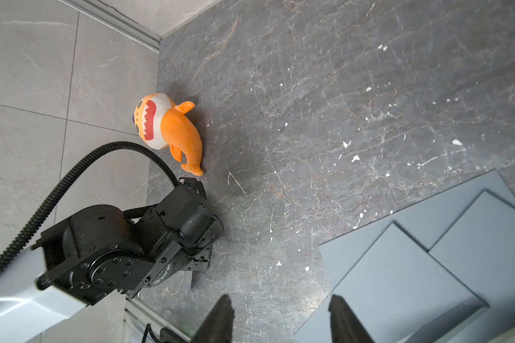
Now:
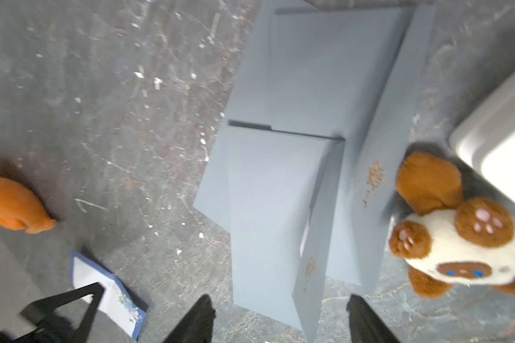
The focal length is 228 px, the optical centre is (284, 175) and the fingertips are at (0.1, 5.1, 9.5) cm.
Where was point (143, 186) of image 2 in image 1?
[288, 204]
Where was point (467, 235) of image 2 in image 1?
out of view
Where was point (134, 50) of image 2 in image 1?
[354, 130]
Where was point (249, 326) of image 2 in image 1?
out of view
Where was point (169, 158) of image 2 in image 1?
[324, 205]
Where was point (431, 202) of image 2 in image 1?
out of view
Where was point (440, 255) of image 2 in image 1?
out of view
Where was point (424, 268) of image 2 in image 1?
out of view
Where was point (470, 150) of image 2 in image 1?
out of view
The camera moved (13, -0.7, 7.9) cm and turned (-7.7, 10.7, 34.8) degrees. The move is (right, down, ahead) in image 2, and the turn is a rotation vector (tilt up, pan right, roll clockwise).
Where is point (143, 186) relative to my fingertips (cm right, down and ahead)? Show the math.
Match in image 1: (288, 204)
Lens distortion: small
With the camera's turn undone = (288, 204) rotated by (7.7, -10.7, -34.8) degrees = (255, 180)
Parallax in x = 255 - 143 = 112 px
Pixels from centre = 255 - 284 = -29 px
Depth = (focal length × move right - pixels from centre × move ahead) / parallax = (228 × 13 - (-29) × 7.9) / 112 = (2964 - (-229.1)) / 112 = 3193.1 / 112 = 28.5 cm
Right of the camera = (x - centre x) × depth / focal length = (143 - 284) × 28.5 / 228 = -17.6 cm
Down from the camera = (y - centre y) × depth / focal length = (186 - 175) × 28.5 / 228 = 1.4 cm
From the fingertips = (right, down, depth) - fingertips = (-17.6, 1.4, 28.5) - (0.1, 5.1, 9.5) = (-17.7, -3.7, 19.0) cm
Is that point where the fingertips would close? no
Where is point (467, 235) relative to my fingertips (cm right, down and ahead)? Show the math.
Match in image 1: out of view, so can't triangulate
Depth by eye ≈ 14.4 cm
Right of the camera ≈ 11.6 cm
Down from the camera ≈ 3.6 cm
From the fingertips = (right, down, depth) - fingertips = (11.6, 3.6, 14.4) - (0.1, 5.1, 9.5) = (11.5, -1.5, 4.9) cm
Is that point where the fingertips would close? no
